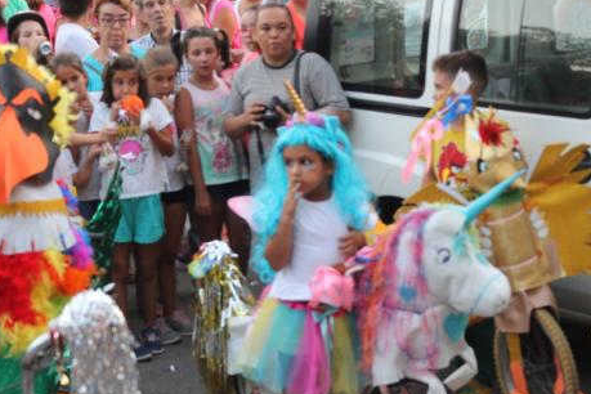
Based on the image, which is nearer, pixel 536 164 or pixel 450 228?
pixel 450 228

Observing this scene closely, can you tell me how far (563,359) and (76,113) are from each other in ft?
9.04

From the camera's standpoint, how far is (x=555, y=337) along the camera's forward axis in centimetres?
469

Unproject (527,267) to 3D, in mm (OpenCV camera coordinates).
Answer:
(978, 296, 4780)

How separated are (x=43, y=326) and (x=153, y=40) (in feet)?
10.7

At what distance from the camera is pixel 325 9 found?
625 centimetres

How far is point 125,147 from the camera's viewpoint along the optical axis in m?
5.86

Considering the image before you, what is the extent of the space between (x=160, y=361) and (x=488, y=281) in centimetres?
259

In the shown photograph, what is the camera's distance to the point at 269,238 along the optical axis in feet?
13.9

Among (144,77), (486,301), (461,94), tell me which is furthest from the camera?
(144,77)

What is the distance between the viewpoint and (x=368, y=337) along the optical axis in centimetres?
418

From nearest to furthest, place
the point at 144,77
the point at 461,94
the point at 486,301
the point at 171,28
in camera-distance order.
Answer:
1. the point at 486,301
2. the point at 461,94
3. the point at 144,77
4. the point at 171,28

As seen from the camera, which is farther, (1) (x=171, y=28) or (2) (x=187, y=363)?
(1) (x=171, y=28)

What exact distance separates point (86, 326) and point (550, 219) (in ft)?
7.79

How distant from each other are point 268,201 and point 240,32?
4048 millimetres

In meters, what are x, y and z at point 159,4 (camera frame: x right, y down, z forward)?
(-0.85, -1.19, 7.08)

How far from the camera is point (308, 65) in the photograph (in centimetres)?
595

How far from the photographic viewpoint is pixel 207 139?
20.6ft

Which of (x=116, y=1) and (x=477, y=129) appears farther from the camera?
(x=116, y=1)

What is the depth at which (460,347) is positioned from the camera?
420 cm

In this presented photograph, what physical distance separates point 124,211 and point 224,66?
136cm

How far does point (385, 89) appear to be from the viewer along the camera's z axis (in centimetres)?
583

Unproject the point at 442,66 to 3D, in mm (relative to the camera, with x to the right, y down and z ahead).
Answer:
(653, -582, 5053)
